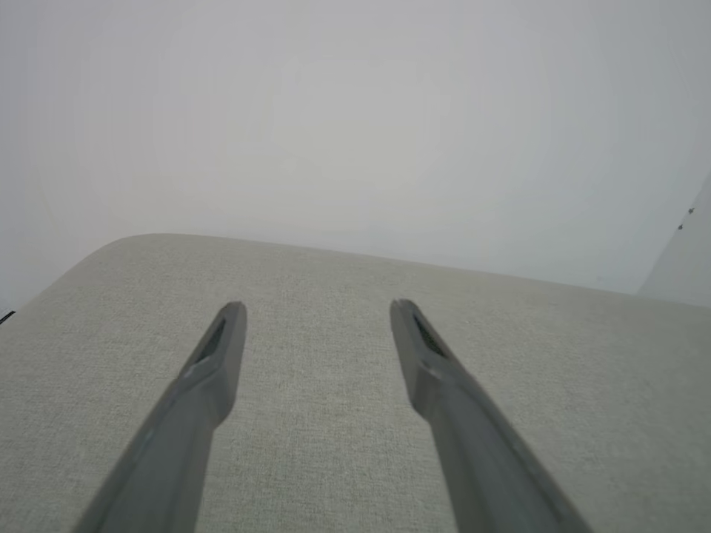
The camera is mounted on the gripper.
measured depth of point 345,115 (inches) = 22.0
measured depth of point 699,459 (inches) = 10.8
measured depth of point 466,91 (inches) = 22.1
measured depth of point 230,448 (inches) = 8.9
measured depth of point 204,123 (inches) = 21.2
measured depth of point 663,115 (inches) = 24.3
